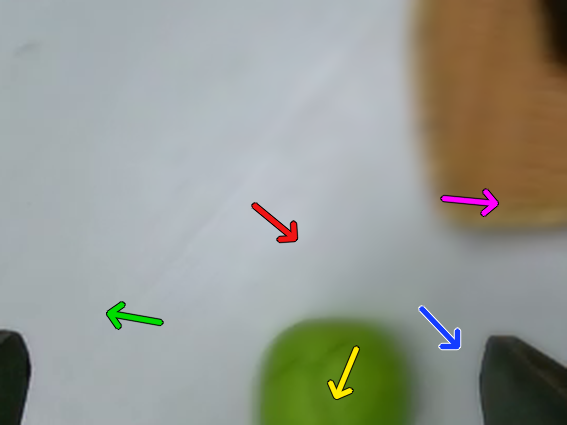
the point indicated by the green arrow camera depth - 16.6 inches.
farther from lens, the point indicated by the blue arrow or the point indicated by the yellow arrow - The point indicated by the blue arrow.
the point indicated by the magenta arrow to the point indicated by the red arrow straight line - 4.0 inches.
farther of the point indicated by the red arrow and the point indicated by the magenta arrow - The point indicated by the red arrow.
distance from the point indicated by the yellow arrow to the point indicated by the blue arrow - 3.2 inches.
